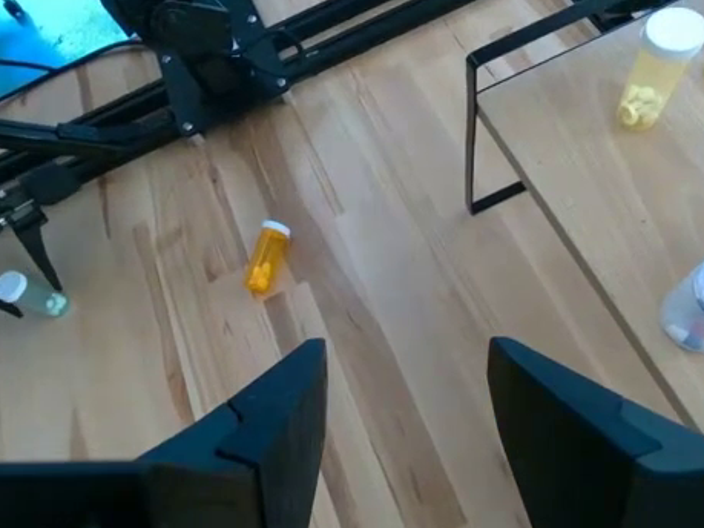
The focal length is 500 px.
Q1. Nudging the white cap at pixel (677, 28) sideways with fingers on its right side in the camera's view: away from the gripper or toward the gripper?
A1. toward the gripper

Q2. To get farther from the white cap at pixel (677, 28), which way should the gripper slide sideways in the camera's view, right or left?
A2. left

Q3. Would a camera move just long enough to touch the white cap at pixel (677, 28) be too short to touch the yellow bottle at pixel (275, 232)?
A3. yes

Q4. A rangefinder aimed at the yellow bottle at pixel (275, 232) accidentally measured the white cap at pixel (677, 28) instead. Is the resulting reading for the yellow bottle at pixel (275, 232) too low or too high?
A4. too low

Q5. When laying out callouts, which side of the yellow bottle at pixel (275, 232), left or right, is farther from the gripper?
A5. left

